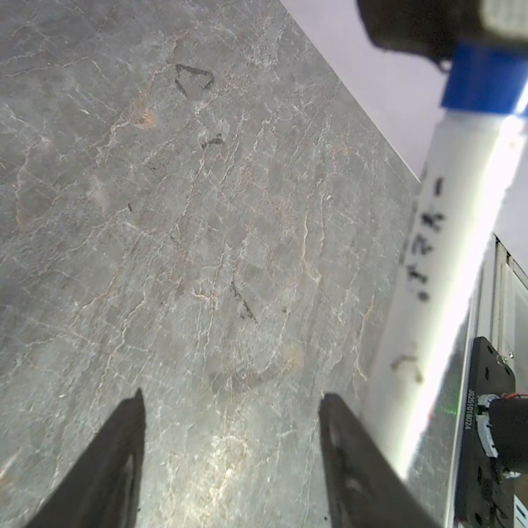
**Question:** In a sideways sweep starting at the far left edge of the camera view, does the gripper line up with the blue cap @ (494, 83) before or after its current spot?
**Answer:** after

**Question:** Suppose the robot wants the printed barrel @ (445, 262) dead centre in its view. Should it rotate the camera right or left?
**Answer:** right

